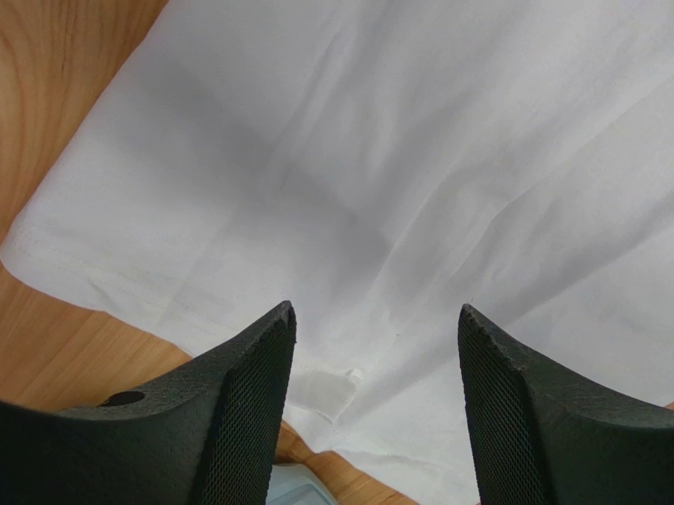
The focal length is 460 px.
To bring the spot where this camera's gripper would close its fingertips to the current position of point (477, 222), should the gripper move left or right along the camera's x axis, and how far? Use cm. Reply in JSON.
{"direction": "right", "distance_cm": 4.7}

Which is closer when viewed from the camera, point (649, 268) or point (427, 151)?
point (427, 151)

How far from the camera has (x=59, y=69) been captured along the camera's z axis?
16.4 cm

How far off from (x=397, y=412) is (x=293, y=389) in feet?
0.20

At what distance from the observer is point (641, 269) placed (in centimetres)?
20.0

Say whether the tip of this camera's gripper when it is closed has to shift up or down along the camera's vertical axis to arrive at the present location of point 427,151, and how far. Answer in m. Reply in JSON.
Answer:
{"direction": "up", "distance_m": 0.059}

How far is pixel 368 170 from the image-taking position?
0.588 ft

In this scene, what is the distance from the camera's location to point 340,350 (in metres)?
0.23

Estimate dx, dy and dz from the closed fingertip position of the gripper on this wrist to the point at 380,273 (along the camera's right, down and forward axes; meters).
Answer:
(0.007, -0.011, 0.056)

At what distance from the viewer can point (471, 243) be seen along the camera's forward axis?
0.639ft

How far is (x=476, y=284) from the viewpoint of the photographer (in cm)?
20.6

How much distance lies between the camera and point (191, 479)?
0.07 metres

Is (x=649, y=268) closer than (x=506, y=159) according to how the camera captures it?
No

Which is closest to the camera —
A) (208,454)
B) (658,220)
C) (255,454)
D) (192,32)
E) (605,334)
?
(208,454)

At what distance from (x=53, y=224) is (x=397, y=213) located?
0.461 feet

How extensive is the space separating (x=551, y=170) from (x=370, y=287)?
0.09 m

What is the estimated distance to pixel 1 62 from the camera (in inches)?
6.43

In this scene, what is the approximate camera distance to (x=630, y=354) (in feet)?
0.75

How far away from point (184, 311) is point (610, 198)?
0.20 m

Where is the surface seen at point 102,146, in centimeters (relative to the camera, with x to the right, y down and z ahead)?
(-8.7, -4.0, 17.7)

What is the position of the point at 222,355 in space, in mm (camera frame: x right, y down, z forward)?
(-25, 22, 101)

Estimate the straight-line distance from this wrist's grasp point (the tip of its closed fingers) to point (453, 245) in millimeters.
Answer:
65

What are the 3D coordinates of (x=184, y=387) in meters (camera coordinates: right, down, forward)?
(-0.027, 0.024, 0.084)

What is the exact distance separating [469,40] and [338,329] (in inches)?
5.39

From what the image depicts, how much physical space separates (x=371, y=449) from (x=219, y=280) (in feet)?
0.47

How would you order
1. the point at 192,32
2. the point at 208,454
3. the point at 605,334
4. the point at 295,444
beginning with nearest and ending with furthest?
the point at 208,454, the point at 192,32, the point at 605,334, the point at 295,444

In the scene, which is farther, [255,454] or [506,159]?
[506,159]
